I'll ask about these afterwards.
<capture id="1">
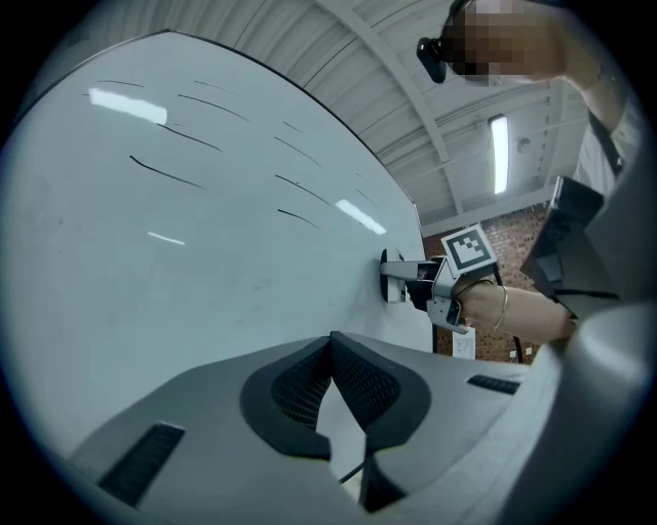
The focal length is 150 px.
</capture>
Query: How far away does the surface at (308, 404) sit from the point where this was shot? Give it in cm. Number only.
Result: 7.4
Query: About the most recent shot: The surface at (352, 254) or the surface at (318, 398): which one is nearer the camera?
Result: surface at (318, 398)
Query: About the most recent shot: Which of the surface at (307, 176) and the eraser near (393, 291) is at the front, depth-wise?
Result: surface at (307, 176)
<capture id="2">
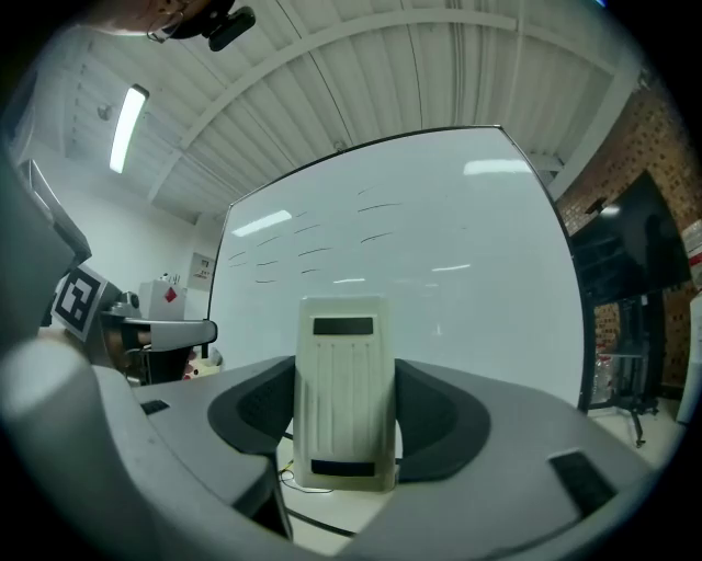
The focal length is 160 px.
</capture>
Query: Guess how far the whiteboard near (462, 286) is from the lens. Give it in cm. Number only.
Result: 29.0
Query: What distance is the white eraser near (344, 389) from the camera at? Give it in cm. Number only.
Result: 7.5
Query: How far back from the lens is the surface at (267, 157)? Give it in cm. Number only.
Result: 141.2
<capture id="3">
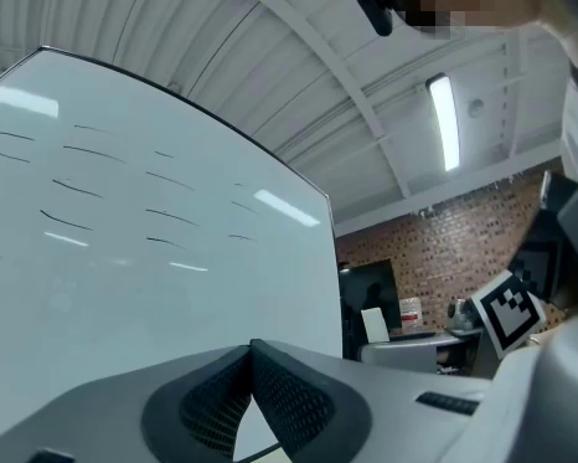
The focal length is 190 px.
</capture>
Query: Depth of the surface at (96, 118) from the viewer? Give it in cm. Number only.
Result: 22.8
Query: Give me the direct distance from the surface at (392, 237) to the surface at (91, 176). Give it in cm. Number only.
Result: 295.4
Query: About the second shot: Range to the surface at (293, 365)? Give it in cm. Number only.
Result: 8.0
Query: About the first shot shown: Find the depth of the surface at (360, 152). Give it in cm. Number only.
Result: 42.7
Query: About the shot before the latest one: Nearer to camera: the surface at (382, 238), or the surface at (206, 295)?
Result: surface at (382, 238)
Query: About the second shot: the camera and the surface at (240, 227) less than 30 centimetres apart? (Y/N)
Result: N
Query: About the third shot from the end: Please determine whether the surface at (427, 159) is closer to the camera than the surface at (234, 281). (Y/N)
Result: N
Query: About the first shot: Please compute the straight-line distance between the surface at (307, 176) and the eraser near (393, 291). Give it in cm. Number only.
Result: 25.4
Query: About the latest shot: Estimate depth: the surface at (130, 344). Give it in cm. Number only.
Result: 17.9
